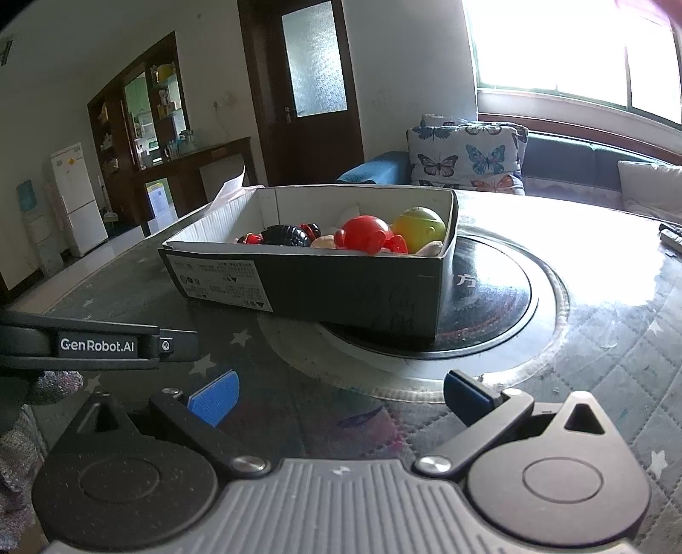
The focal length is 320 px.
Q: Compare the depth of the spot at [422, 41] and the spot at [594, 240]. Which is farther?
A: The spot at [422, 41].
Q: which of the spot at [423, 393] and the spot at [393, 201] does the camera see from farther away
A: The spot at [393, 201].
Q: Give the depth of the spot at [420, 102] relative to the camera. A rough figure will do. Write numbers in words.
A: Sixty-six inches.
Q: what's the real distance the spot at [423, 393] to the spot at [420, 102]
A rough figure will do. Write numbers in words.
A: Seventy-nine inches.
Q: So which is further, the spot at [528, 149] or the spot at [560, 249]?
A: The spot at [528, 149].
